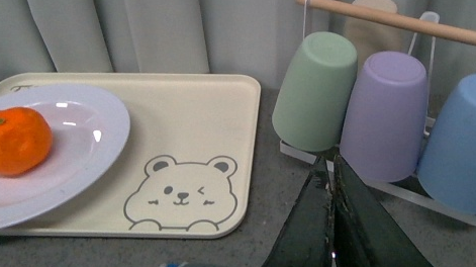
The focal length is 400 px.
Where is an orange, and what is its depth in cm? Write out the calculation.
Pixel: (10, 140)
Edges: (4, 109), (17, 174)
Size in pixels = sqrt((17 - 4)^2 + (174 - 109)^2) = 66 px
Real size ≈ 7.4 cm
Depth = focal length * real size / size in pixels = 400 * 7.4 / 66 = 44.8 cm
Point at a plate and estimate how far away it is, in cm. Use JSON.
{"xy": [89, 120], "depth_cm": 51.7}
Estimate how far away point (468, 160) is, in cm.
32.3
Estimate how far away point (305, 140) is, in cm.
40.7
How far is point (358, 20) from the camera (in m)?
0.452
